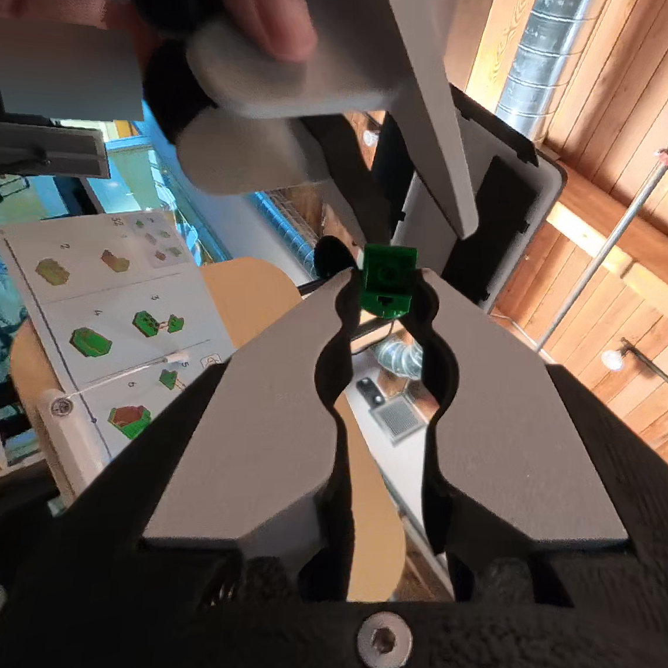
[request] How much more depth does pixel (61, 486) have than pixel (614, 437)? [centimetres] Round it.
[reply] 26
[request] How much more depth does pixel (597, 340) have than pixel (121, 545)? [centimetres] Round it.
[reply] 282
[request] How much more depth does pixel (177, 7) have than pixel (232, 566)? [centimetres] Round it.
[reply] 4
